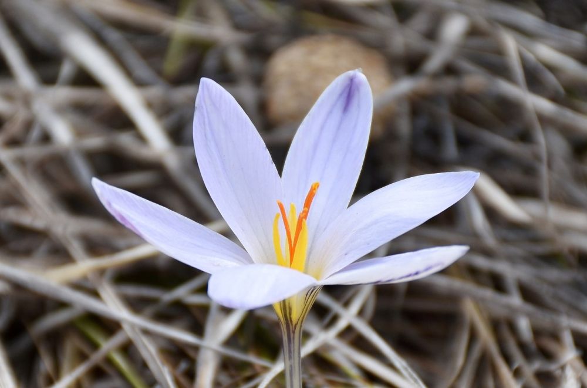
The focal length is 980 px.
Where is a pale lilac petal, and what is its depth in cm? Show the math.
Location: (236, 168)
Opposite edges: (204, 78), (269, 262)
Size in the image = √((269 − 204)² + (262 − 78)²) = 195 px
Real size ≈ 2.9 cm
Distance = focal length × real size ÷ size in the image = 980 × 2.9 ÷ 195 = 14.6 cm
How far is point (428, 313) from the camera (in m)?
0.199
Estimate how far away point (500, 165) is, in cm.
22.8
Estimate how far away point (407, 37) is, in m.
0.241
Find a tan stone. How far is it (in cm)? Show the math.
Location: (317, 73)
Opposite edges: (265, 90), (381, 54)
Size in the image = √((381 − 265)² + (90 − 54)²) = 121 px
Real size ≈ 2.8 cm
Distance = focal length × real size ÷ size in the image = 980 × 2.8 ÷ 121 = 22.7 cm
